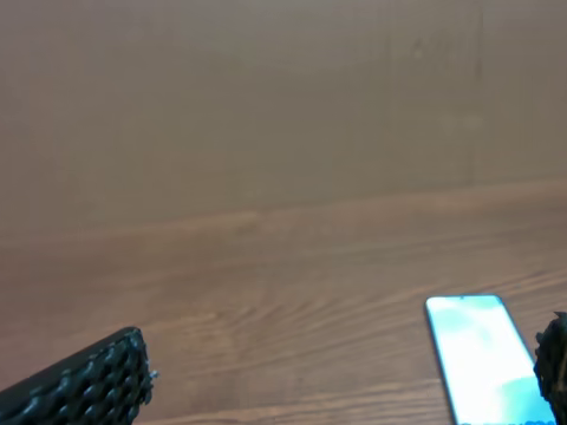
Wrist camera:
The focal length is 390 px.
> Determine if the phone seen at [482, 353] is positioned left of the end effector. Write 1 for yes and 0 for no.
0
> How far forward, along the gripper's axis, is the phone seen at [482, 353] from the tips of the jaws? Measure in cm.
16.9 cm
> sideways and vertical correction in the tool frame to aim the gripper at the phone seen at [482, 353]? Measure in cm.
right by 12.7 cm, then down by 17.8 cm
